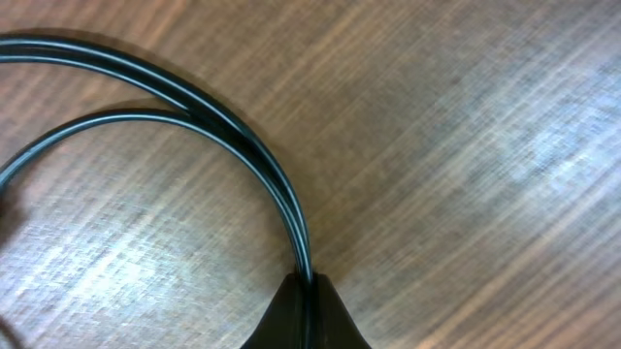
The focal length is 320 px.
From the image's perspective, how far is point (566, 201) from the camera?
0.095 metres

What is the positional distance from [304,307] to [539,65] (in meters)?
0.096

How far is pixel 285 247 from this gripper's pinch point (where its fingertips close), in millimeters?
14

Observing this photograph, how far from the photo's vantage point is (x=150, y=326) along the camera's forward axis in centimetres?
9.8

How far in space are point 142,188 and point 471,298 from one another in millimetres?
106

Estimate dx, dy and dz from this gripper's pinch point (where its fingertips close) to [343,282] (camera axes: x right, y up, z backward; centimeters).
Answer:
(1.1, 0.1, -0.3)

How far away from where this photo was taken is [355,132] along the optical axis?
0.293 feet

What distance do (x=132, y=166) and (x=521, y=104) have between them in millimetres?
112

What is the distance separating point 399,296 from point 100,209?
0.094 m

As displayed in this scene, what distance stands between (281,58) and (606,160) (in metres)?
0.100

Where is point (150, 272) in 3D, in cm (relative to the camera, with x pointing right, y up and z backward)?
(-4.8, -3.0, -9.5)

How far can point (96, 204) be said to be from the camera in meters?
0.091

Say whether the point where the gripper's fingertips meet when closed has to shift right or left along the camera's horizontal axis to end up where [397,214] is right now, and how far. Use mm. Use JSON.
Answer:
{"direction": "right", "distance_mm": 27}

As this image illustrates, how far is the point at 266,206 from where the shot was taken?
0.092 meters

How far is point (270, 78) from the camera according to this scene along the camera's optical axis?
0.086 meters

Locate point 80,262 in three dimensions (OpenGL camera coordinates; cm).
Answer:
(-6.9, -2.7, -9.4)

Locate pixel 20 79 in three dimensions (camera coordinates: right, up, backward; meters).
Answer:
(-0.077, 0.025, -0.084)

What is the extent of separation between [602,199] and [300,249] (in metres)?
0.093

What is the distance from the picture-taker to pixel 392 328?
0.101 meters

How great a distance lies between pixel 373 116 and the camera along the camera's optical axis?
8.9cm

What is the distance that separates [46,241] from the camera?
0.093 m
